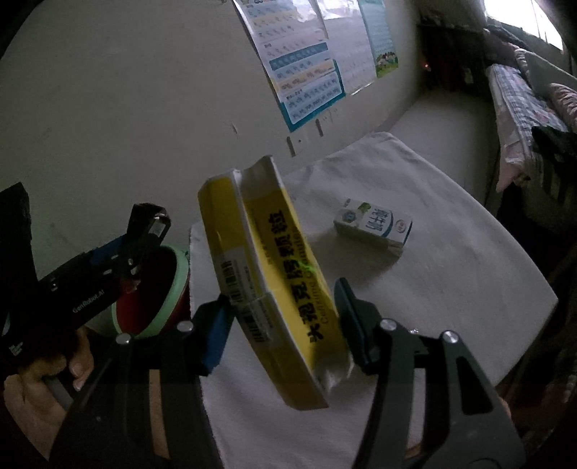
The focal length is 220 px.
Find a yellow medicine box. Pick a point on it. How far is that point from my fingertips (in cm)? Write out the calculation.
Where the fingertips would meet: at (288, 287), depth ≈ 12.9 cm
Yellow medicine box: at (274, 274), depth ≈ 9.6 cm
Forward = object depth - fingertip depth = 9.6 - 12.9 = -3.3 cm
Right of the fingertips ≈ -0.6 cm
Down from the fingertips ≈ -1.5 cm
Distance = √(forward² + right² + down²) = √((-3.3)² + (-0.6)² + (-1.5)²) = 3.7 cm
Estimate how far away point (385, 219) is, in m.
0.29
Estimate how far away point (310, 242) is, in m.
0.36
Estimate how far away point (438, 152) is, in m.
1.01
